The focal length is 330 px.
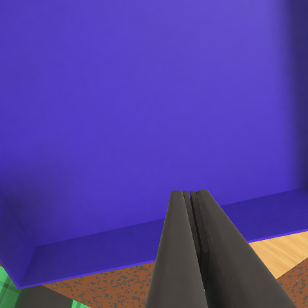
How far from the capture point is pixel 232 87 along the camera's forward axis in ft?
0.830

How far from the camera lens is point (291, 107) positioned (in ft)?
0.859

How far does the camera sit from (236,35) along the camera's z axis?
235mm

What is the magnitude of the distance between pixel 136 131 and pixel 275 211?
13.4 cm

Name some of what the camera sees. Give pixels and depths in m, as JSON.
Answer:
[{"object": "bin", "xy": [136, 122], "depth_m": 0.265}]

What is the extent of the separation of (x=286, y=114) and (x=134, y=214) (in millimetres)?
156

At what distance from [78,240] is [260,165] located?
181mm

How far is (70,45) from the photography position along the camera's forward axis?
0.770 ft

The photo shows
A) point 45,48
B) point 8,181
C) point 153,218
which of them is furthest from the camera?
point 153,218

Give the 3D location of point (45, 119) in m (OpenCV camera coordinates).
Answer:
(-0.087, -0.027, 0.261)

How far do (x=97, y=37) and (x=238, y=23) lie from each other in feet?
0.322

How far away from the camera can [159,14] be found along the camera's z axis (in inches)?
8.93

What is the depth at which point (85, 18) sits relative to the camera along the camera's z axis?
22.6 cm

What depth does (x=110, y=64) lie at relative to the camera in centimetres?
24.2

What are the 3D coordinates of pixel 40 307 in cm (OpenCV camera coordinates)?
(-16.9, 22.9, 49.0)

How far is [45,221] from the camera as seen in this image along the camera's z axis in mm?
311

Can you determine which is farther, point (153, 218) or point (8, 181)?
point (153, 218)

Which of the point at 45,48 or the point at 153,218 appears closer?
the point at 45,48
